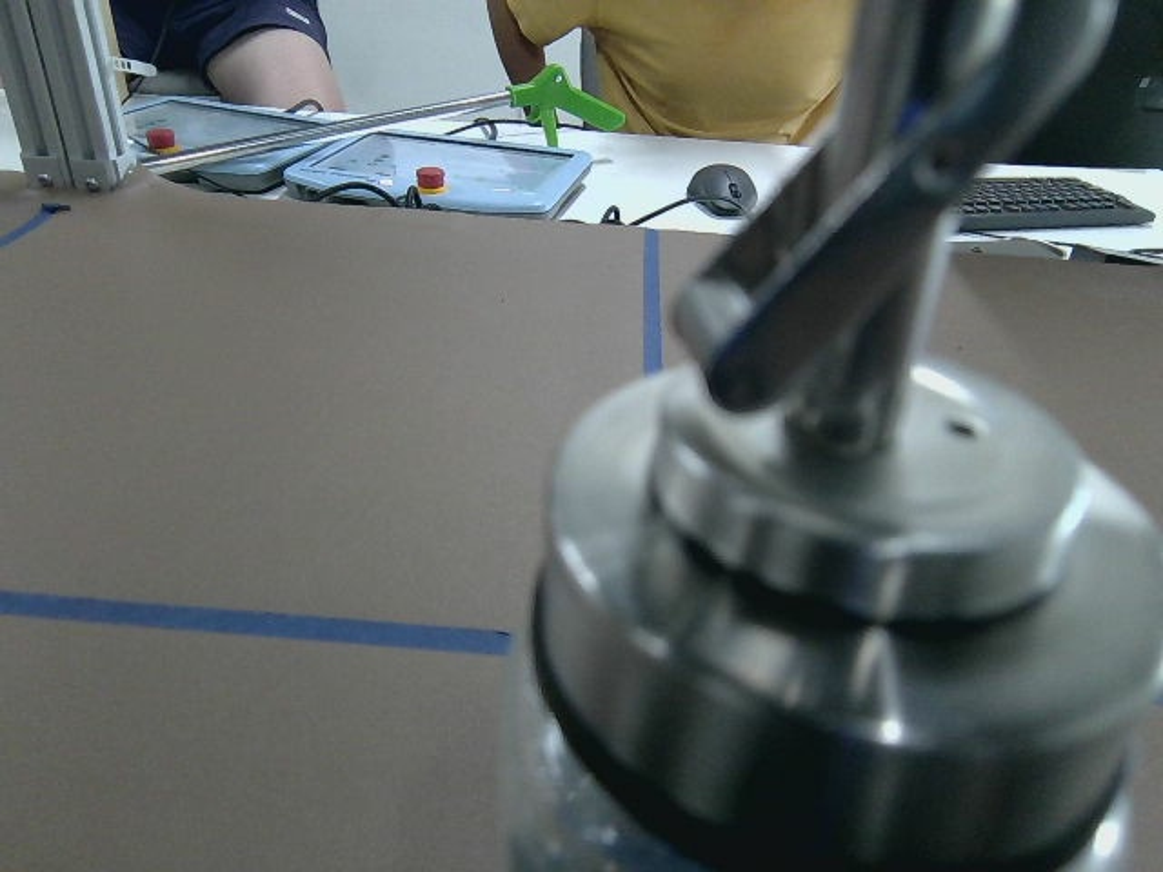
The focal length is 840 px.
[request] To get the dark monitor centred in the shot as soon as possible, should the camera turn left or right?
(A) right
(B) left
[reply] A
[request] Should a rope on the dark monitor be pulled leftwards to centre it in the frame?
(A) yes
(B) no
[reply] A
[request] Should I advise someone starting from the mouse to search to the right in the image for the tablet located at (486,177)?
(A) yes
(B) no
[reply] B
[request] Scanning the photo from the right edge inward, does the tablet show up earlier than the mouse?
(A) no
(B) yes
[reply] A
